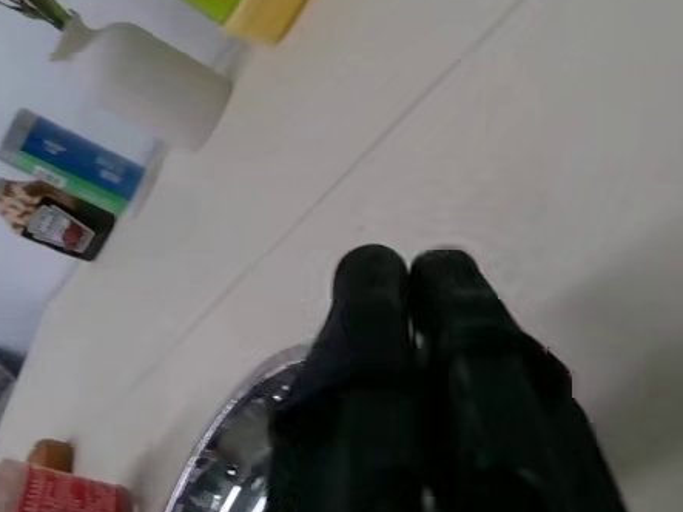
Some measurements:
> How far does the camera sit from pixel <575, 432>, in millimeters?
68
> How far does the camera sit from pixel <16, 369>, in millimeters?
1041
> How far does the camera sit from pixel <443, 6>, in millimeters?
249
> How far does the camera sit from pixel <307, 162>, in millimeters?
300
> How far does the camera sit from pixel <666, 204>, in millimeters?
123
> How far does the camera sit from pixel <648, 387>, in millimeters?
110
